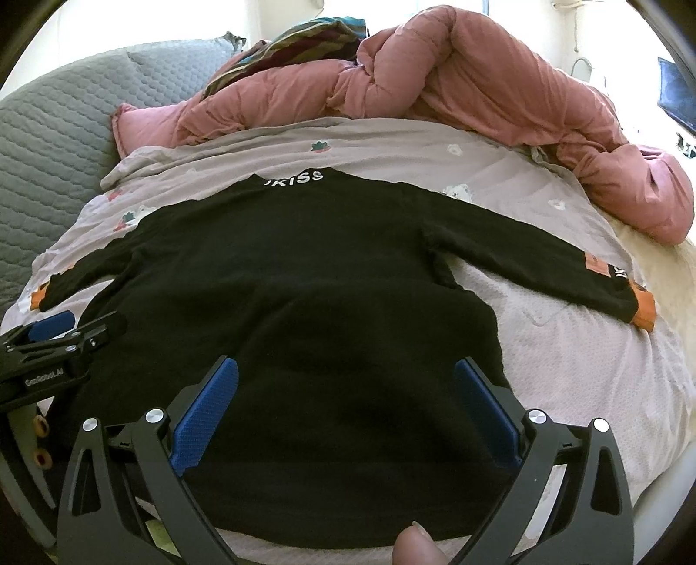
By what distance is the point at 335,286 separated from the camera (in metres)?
0.205

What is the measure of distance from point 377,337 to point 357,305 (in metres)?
0.028

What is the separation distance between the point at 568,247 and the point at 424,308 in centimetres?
26.5

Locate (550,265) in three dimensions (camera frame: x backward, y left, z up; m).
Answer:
(-0.240, -0.234, 0.024)

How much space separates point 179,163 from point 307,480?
0.732 meters

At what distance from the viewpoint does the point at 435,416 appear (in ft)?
0.449

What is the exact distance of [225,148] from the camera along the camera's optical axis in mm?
555

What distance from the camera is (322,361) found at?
0.170m

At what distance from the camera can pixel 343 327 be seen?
0.593ft

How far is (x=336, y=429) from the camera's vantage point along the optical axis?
0.141 m

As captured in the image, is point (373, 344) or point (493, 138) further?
point (493, 138)

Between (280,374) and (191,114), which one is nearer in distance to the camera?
(280,374)

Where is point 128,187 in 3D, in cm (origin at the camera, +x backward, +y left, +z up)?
(-50.9, 59.1, 26.8)

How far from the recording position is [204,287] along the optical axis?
0.225m

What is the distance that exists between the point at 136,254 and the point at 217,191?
0.190 meters

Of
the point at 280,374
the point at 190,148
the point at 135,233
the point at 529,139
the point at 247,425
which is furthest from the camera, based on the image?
the point at 190,148

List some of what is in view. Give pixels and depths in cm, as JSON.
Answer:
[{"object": "pink duvet", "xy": [479, 87], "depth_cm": 42.3}, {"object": "sheet", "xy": [566, 348], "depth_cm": 16.9}]

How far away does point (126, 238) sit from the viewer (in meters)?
0.338
